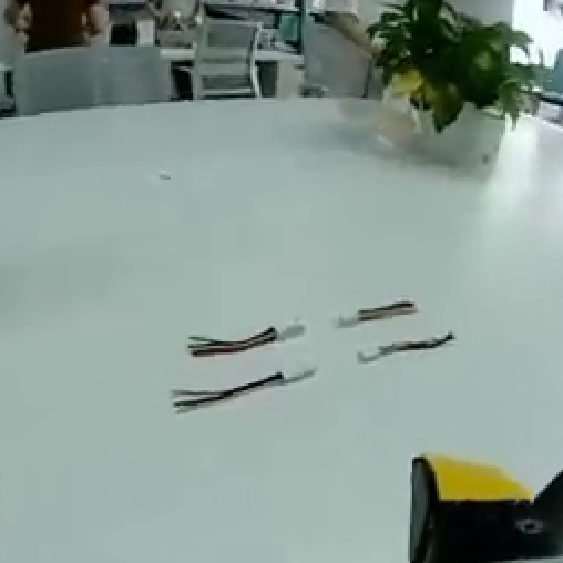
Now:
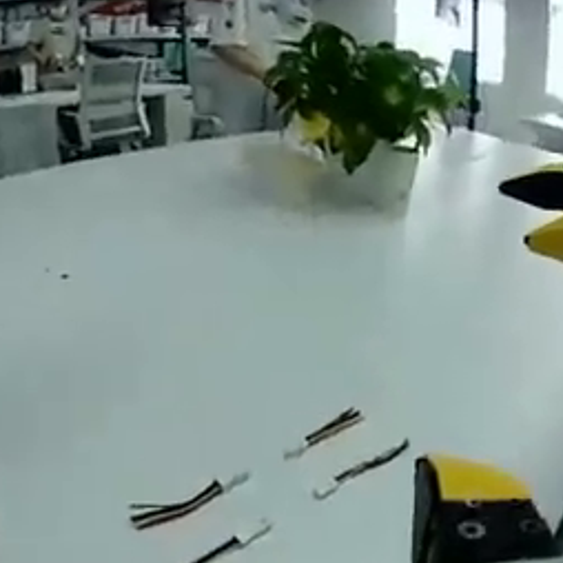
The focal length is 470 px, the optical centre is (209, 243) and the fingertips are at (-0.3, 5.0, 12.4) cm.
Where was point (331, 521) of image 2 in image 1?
[372, 381]
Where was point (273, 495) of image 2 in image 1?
[322, 350]
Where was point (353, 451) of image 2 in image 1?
[401, 332]
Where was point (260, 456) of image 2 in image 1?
[316, 317]
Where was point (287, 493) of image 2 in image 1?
[335, 351]
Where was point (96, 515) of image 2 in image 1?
[152, 346]
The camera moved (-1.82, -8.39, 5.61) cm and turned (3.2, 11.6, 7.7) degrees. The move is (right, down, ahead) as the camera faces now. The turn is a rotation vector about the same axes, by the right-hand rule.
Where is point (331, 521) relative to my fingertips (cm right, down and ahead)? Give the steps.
Same point in image 1: (372, 381)
Lens distortion: too large to triangulate
Depth ≈ 26.9 cm
Right of the camera ≈ 8.2 cm
Down from the camera ≈ 18.8 cm
Offset = (right, down, depth) − fingertips = (8.2, 18.8, 26.9) − (-0.3, 5.0, 12.4) = (8.5, 13.8, 14.5) cm
Between the fingers? no
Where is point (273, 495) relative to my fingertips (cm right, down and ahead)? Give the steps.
Same point in image 1: (322, 350)
Lens distortion: too large to triangulate
Depth ≈ 29.5 cm
Right of the camera ≈ 4.5 cm
Down from the camera ≈ 17.8 cm
Offset = (right, down, depth) − fingertips = (4.5, 17.8, 29.5) − (-0.3, 5.0, 12.4) = (4.8, 12.8, 17.1) cm
Between the fingers? no
